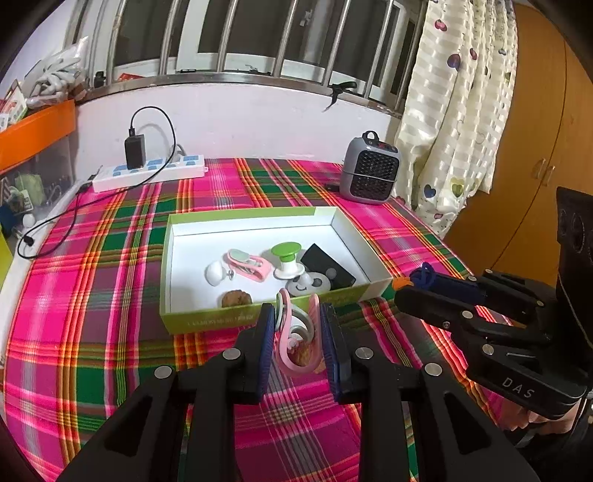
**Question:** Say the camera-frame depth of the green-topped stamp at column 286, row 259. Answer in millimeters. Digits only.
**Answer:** 245

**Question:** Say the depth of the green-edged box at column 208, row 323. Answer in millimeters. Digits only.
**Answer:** 182

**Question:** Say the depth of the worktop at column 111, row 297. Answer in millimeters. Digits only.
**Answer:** 186

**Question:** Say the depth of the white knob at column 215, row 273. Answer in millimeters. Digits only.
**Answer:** 223

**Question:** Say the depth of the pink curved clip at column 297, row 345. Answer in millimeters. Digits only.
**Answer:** 117

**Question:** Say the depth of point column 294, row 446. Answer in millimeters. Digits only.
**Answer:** 128

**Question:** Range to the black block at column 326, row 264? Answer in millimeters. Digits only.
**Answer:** 257

